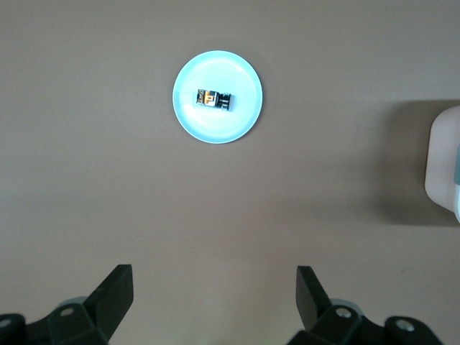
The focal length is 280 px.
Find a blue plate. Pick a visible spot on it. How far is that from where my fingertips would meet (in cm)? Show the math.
Where the fingertips would meet: pixel (214, 280), depth ≈ 16.4 cm
Blue plate: pixel (223, 72), depth ≈ 56.9 cm
Forward = object depth − fingertip depth = 56.9 − 16.4 = 40.5 cm
Right of the fingertips ≈ -0.8 cm
Down from the fingertips ≈ -27.4 cm
Straight-line distance = √(forward² + right² + down²) = √(40.5² + (-0.8)² + (-27.4)²) = 48.9 cm
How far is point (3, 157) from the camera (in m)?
0.65
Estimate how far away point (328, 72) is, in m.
0.56
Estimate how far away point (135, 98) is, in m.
0.60
